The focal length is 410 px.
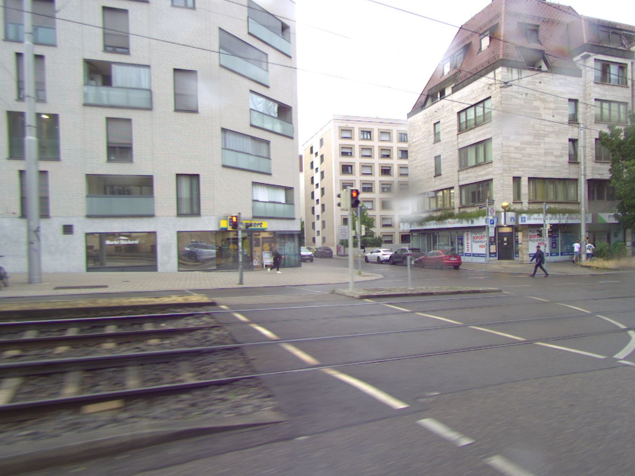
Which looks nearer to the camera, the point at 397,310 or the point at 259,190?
the point at 397,310

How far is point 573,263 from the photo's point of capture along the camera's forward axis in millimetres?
27747

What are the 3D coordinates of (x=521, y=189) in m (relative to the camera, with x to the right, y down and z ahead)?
(15.92, -3.63, 31.69)

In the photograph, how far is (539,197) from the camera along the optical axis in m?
32.3

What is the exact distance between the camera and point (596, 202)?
34.4 metres

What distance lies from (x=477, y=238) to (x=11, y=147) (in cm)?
3178

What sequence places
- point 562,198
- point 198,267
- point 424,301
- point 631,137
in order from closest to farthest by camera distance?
point 424,301, point 198,267, point 631,137, point 562,198

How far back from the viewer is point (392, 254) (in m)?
37.4

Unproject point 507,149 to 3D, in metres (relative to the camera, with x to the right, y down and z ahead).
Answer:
(14.64, -6.52, 31.27)

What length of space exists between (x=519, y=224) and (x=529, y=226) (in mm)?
1081

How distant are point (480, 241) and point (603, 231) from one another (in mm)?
11301

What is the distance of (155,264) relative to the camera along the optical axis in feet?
67.4

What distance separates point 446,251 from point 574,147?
14978 millimetres

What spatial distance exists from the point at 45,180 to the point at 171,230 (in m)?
6.60

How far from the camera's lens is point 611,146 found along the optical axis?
100ft

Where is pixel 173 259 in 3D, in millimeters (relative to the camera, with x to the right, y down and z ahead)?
(-8116, 1137, 23353)

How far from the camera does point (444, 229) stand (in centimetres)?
3982

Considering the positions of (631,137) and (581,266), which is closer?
(581,266)

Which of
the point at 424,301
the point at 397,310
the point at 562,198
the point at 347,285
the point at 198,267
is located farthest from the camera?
the point at 562,198

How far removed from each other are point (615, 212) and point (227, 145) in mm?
28638

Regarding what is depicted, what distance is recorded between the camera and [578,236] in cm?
2970

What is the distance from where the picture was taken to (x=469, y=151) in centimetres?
3528

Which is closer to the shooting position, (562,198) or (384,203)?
(562,198)
